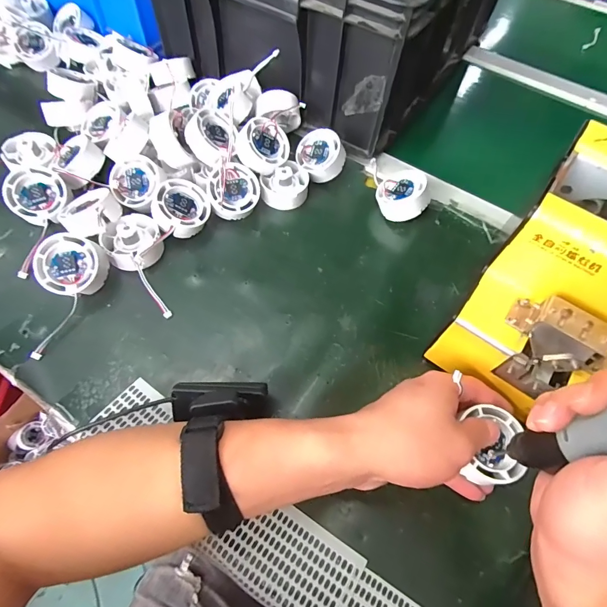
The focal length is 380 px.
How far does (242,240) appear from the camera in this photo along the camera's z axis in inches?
15.88

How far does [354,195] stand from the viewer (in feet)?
1.472

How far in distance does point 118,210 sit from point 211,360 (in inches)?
7.32

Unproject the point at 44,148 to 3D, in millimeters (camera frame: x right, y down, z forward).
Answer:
(-291, -174, 423)

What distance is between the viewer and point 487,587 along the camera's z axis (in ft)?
0.858

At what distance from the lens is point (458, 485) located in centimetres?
28.0

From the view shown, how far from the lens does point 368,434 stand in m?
0.227

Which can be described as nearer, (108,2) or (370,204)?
(370,204)

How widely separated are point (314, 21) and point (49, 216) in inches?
13.23

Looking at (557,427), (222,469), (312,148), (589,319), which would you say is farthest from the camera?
(312,148)

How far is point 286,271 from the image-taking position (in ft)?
1.272

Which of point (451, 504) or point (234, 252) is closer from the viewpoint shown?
point (451, 504)

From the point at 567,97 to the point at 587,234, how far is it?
0.508 m

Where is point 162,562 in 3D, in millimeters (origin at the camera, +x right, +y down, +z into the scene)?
(-166, 305, 445)

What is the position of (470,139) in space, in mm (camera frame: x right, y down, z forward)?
(291, -286, 655)

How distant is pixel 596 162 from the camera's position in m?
0.274

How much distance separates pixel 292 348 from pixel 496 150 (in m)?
0.562

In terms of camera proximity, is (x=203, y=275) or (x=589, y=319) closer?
(x=589, y=319)

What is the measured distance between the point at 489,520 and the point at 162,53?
0.657 metres

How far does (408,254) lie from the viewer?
15.90 inches

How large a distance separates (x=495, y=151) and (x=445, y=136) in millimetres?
89

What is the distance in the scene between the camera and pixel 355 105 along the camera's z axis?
428mm

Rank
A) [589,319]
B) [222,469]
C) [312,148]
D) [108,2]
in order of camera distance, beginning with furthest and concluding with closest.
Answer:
1. [108,2]
2. [312,148]
3. [589,319]
4. [222,469]
